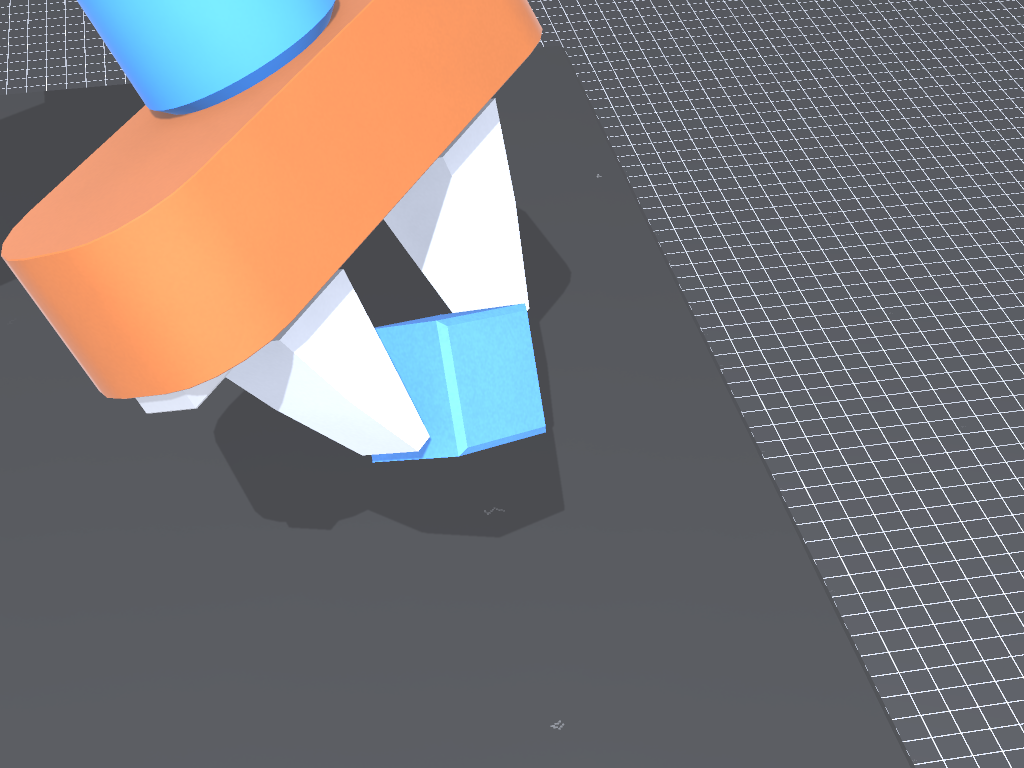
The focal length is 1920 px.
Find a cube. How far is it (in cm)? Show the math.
Position in the image: (467, 379)
Edges: (440, 315), (460, 455)
Span in the image = sqrt((460 - 440)**2 + (455 - 315)**2) = 141 px
Real span ~ 2.8 cm
Depth = focal length * real span / span in the image = 1920 * 2.8 / 141 = 38.1 cm
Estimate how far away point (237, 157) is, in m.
0.332
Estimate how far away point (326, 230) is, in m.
0.346
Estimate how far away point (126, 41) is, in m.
0.349
